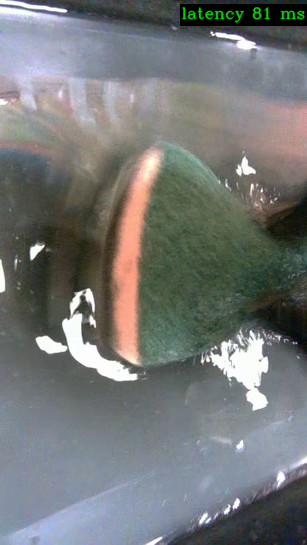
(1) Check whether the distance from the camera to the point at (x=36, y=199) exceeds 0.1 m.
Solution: nope
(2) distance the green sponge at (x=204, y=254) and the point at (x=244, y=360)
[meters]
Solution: about 0.054 m
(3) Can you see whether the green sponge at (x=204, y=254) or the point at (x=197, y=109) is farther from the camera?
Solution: the point at (x=197, y=109)
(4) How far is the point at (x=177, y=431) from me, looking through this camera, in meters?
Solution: about 0.092 m
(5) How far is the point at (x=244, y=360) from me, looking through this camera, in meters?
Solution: about 0.102 m
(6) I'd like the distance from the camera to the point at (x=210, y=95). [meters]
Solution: about 0.101 m
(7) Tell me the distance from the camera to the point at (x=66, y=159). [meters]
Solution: about 0.084 m
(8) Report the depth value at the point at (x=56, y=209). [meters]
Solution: about 0.083 m
